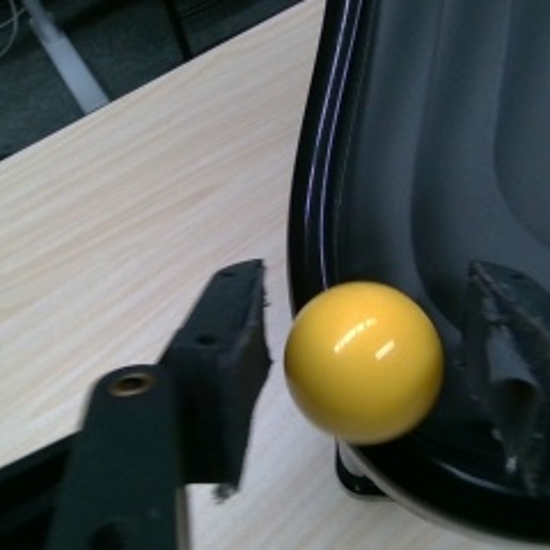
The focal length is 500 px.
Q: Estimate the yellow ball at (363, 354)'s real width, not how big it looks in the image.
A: 30 mm
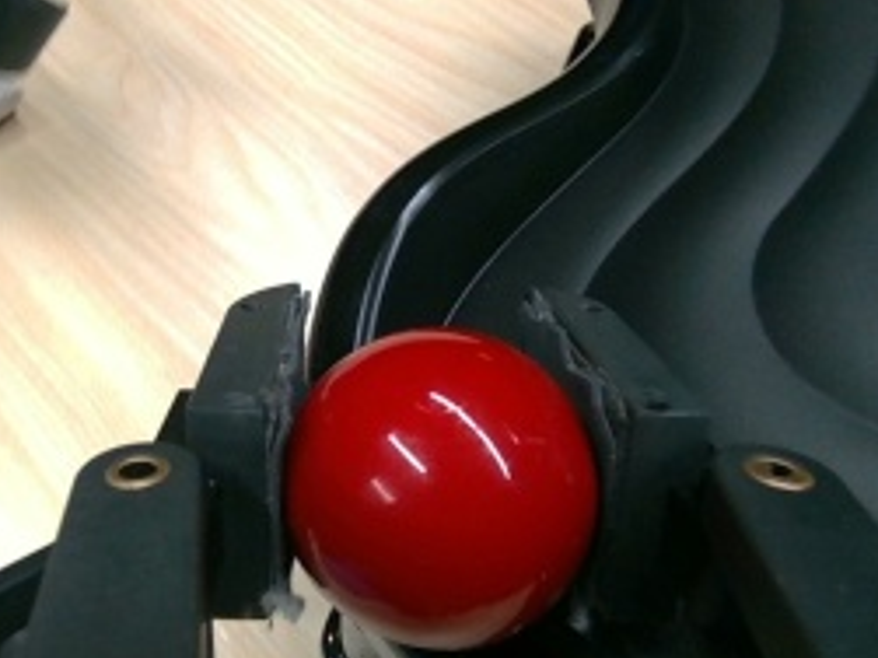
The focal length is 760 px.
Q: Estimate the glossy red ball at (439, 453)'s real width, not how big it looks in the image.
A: 32 mm
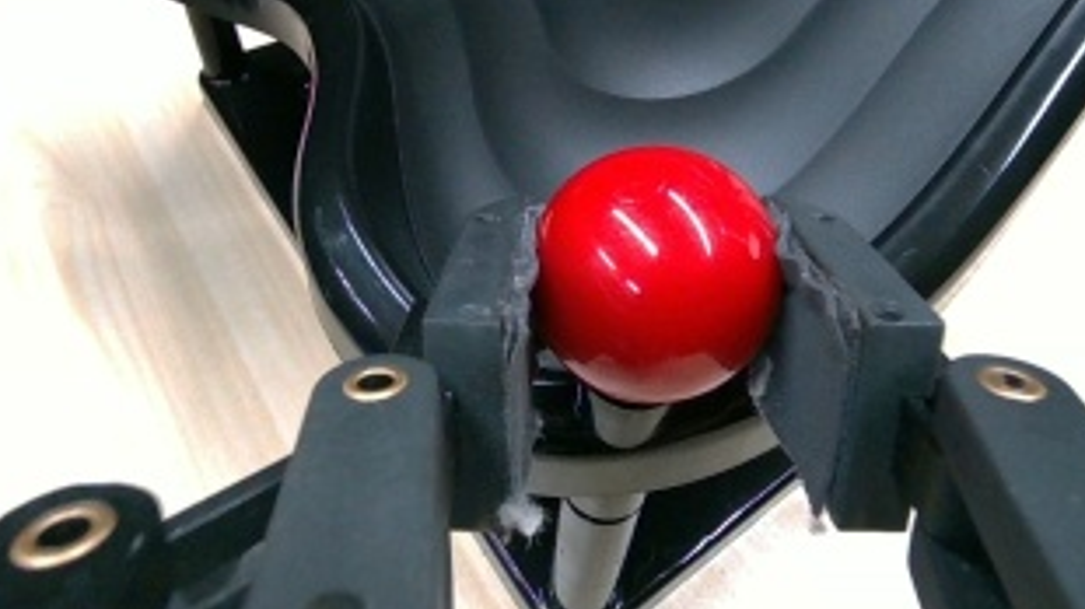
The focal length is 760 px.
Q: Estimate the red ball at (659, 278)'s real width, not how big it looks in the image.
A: 28 mm
